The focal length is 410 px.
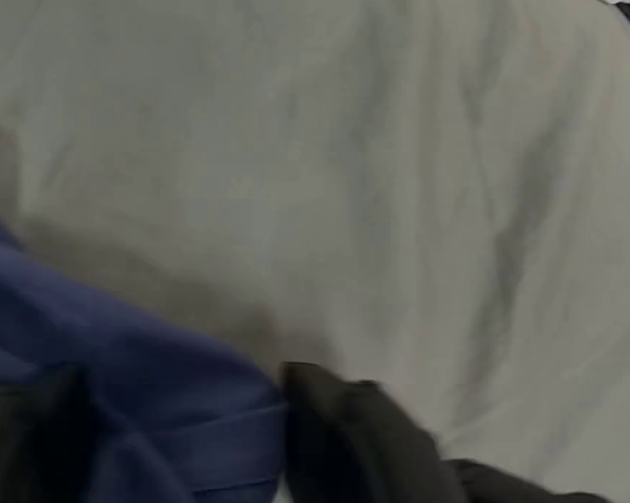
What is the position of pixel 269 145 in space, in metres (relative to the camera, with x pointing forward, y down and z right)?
(0.148, -0.039, -0.016)

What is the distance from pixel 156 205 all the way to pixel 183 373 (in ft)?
0.190

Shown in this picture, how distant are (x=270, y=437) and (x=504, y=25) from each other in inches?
9.23

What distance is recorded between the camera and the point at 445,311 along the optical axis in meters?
0.138

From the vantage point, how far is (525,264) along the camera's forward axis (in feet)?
0.492

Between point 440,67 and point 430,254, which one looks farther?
point 440,67

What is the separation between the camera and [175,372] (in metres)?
0.113

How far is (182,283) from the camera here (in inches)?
4.92

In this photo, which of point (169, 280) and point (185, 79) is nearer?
point (169, 280)

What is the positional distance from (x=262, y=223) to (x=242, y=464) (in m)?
0.076

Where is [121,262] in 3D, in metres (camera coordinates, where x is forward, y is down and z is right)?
(0.123, 0.005, -0.062)

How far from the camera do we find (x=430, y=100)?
17.0cm

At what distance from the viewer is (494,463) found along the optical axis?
0.124 m

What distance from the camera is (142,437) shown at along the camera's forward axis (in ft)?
0.350

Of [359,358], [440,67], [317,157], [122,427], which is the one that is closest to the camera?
[122,427]

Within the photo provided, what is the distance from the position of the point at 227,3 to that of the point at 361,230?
0.427ft

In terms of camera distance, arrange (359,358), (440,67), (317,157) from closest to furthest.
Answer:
1. (359,358)
2. (317,157)
3. (440,67)

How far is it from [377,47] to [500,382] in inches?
5.78

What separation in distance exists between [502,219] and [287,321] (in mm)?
92

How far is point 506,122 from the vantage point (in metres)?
0.174

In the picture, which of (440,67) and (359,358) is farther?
(440,67)

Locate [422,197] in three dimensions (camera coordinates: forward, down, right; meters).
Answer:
(0.151, -0.019, 0.040)

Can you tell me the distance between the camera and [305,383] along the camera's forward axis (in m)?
0.106
